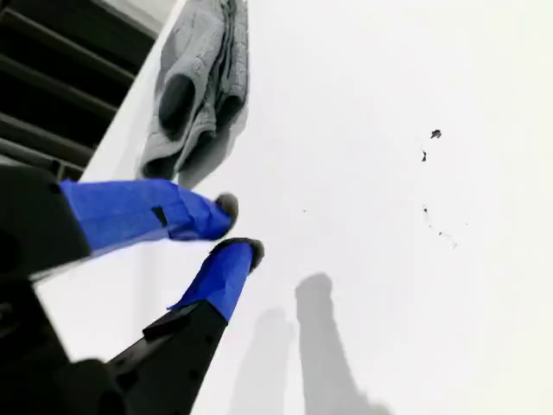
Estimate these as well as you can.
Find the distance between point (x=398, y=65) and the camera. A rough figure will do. about 16 cm
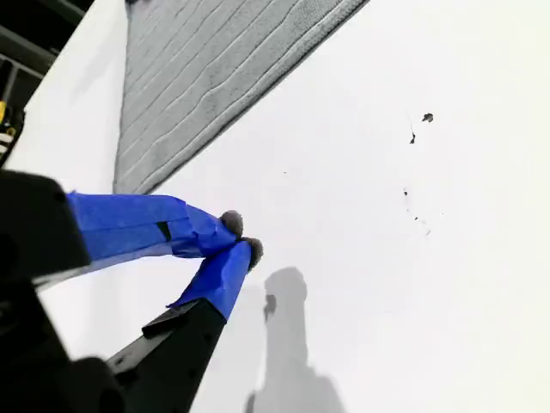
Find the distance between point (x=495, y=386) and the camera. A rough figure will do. about 10 cm
